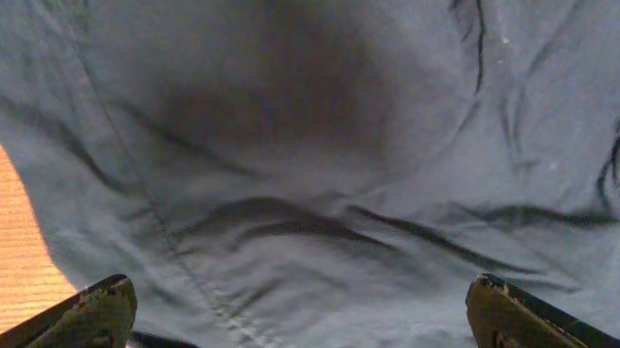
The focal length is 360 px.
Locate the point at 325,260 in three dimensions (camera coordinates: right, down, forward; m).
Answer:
(0.008, 0.045, 0.188)

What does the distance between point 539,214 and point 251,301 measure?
169mm

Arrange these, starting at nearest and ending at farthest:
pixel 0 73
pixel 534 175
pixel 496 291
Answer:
pixel 496 291 < pixel 0 73 < pixel 534 175

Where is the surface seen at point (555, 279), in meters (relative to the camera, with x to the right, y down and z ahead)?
(0.141, 0.061, 0.205)

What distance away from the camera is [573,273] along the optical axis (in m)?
0.205

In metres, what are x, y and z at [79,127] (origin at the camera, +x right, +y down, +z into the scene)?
(-0.118, -0.024, 0.178)

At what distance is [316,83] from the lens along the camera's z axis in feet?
0.631

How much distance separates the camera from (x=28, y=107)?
0.574 ft

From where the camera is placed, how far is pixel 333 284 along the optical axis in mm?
188

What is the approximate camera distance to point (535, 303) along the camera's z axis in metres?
0.074

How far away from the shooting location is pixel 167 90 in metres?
0.183

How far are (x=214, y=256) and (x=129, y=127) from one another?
0.080 m

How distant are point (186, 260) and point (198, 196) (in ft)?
0.108

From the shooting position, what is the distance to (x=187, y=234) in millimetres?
182

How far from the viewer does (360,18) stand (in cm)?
19.6

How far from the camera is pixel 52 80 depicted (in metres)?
0.177

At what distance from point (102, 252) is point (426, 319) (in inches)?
6.88

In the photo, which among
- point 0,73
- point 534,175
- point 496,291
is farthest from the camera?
point 534,175

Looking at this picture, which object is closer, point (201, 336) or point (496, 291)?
point (496, 291)

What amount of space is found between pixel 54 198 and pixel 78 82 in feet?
0.197

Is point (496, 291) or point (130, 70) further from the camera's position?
point (130, 70)

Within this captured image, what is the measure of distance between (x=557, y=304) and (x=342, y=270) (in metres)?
0.130

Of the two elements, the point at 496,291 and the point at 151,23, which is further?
the point at 151,23
